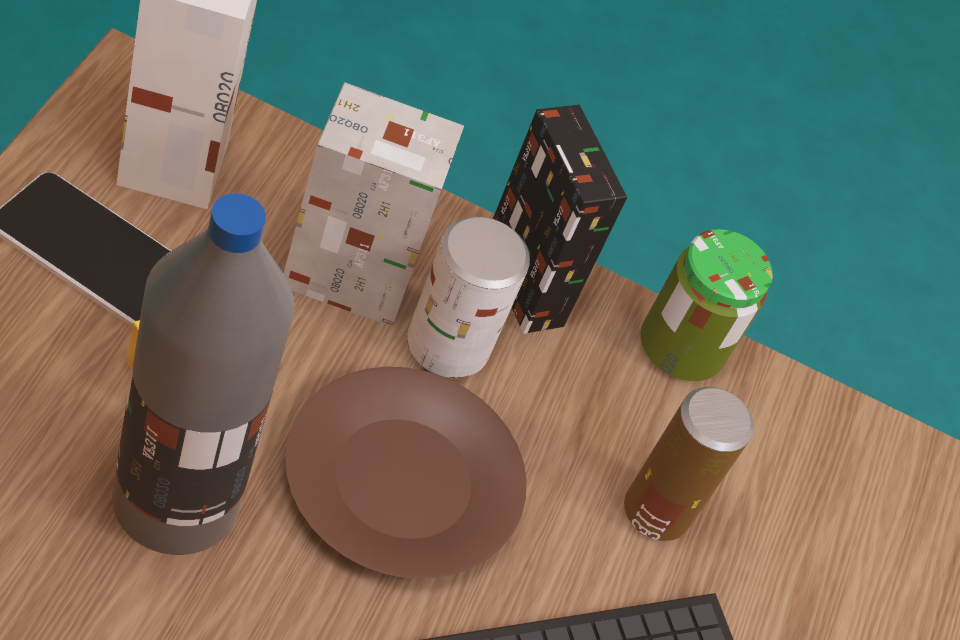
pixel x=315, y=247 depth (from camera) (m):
1.3
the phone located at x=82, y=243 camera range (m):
1.3
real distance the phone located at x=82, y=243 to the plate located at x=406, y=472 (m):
0.3
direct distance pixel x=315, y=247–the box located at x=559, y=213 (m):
0.2
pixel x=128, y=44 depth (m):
1.4
